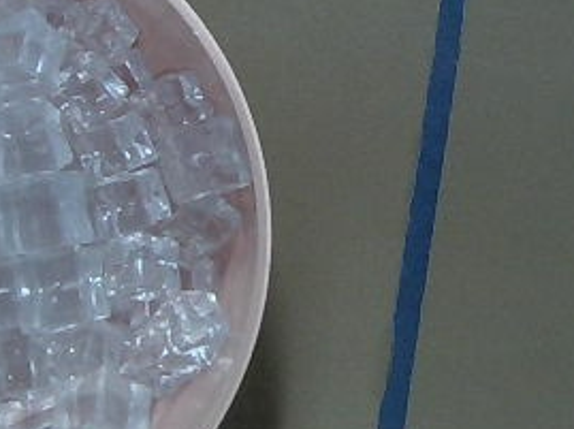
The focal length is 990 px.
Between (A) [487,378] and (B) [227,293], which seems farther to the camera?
(A) [487,378]

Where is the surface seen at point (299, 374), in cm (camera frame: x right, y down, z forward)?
(0.5, 5.9, 37.8)

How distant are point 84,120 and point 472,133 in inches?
5.50

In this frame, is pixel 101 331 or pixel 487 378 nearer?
pixel 101 331

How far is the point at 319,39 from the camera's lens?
0.371 metres

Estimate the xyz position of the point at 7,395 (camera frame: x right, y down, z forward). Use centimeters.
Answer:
(-8.9, 5.8, 33.9)

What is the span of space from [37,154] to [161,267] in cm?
5.4

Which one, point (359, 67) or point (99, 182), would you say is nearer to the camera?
point (99, 182)

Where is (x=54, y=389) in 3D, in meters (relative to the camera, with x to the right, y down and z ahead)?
(-0.074, 0.056, 0.337)

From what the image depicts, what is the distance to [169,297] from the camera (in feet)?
1.103

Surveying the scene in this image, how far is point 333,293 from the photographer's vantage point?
14.76 inches

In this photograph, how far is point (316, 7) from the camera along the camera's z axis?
0.371 meters

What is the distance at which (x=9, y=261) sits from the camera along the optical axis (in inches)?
13.08

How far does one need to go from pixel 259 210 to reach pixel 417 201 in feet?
0.330

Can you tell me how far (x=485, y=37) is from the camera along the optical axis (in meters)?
0.363

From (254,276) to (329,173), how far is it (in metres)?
0.096

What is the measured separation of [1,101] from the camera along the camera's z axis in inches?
12.94

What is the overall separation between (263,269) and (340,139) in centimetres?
10.3

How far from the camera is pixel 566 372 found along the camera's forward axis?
0.365 metres

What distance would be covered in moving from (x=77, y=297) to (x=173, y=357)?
36mm

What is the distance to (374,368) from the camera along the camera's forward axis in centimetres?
37.4
